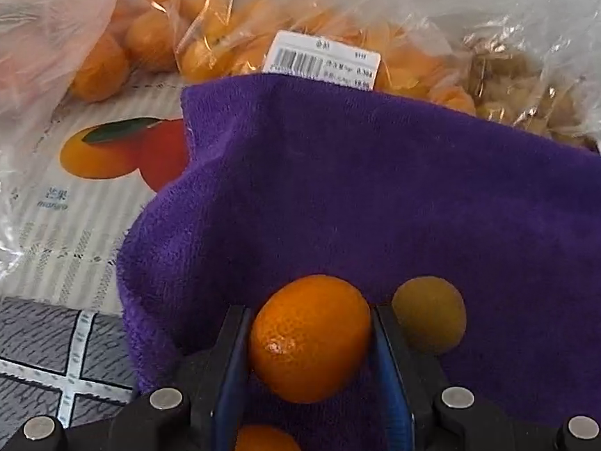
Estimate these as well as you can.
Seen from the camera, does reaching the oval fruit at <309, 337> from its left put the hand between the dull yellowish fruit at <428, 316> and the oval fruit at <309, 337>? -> No
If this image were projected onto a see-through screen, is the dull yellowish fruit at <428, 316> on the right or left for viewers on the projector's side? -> Right
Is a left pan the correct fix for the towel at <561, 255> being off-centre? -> No
